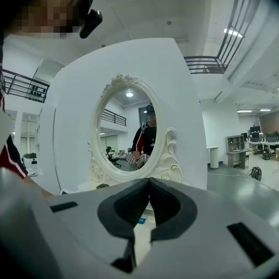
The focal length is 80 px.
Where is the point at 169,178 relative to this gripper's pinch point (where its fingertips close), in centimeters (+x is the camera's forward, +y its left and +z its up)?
(25.1, -13.6, -13.9)

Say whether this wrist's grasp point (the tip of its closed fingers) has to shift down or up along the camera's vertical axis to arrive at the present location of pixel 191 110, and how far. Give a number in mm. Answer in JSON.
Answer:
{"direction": "up", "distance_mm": 207}

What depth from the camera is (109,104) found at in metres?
0.589

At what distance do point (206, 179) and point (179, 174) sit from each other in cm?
17.5

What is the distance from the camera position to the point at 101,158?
558mm

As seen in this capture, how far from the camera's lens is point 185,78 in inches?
14.88

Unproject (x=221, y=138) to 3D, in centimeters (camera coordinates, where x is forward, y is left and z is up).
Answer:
(222.8, -312.4, 2.2)

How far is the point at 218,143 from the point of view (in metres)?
2.287

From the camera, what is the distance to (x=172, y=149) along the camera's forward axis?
37.9 cm

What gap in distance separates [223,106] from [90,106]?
4.148 meters

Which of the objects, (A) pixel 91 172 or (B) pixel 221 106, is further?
(B) pixel 221 106

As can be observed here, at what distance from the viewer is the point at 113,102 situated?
57.4 centimetres

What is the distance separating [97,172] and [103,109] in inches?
18.63

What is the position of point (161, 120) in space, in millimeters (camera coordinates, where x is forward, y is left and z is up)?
(394, -109, 98)

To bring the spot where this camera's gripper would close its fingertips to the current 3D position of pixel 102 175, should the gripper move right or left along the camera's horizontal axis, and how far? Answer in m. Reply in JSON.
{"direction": "left", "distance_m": 0.273}

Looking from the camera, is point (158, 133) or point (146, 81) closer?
point (158, 133)

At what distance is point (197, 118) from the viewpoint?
36.5 centimetres

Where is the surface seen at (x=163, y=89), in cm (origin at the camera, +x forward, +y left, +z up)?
(41.7, -13.4, 29.4)

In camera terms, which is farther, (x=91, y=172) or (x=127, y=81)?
(x=91, y=172)

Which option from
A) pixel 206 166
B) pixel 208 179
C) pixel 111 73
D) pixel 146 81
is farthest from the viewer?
pixel 208 179

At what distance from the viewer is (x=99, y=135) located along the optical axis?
611mm

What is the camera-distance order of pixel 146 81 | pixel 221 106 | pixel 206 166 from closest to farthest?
pixel 206 166
pixel 146 81
pixel 221 106

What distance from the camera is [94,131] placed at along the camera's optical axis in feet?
1.944

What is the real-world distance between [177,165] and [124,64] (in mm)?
793

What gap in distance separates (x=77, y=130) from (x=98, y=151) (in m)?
0.318

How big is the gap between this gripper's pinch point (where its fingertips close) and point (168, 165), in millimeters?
317

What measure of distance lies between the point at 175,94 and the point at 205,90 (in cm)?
267.5
